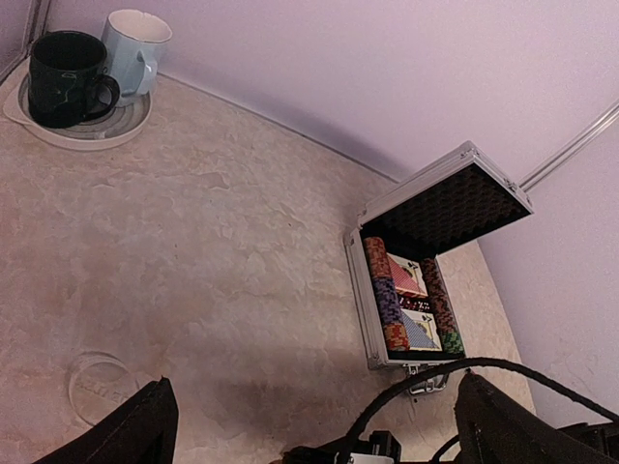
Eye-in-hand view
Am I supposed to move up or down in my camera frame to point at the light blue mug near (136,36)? Up, in its own frame.
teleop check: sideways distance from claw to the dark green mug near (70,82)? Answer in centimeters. It comes to 24.1 centimeters left.
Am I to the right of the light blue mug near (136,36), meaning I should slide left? yes
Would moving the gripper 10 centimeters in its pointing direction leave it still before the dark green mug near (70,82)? yes
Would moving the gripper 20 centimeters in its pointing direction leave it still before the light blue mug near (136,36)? yes
